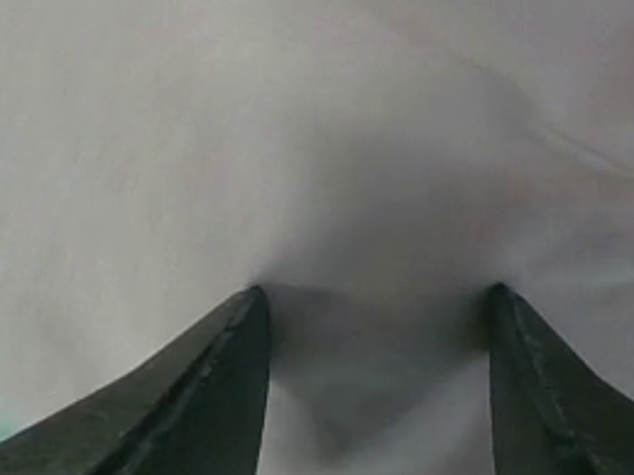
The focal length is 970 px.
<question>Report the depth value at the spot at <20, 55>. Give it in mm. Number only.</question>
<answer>139</answer>
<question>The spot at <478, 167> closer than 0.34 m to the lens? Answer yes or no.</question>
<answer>Yes.</answer>
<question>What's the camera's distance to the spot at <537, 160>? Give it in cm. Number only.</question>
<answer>13.6</answer>
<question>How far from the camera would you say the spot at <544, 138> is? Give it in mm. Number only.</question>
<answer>135</answer>
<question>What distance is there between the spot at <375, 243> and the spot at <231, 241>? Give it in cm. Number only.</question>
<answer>2.2</answer>
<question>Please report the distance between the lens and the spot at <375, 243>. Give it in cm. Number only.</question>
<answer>14.5</answer>
